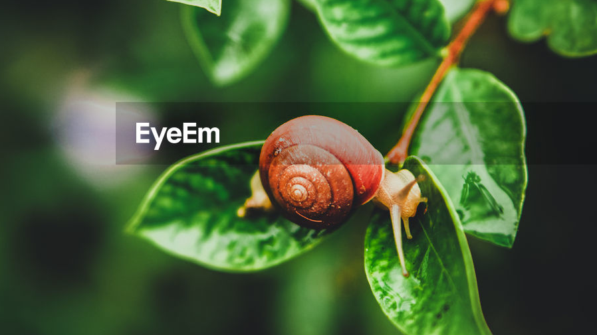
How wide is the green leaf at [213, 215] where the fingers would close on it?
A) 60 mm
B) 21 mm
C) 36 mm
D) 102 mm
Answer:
B)
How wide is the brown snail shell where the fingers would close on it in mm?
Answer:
18 mm
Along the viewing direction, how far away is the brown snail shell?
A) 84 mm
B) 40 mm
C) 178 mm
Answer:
A)
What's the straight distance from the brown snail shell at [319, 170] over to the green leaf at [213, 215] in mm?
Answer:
24 mm
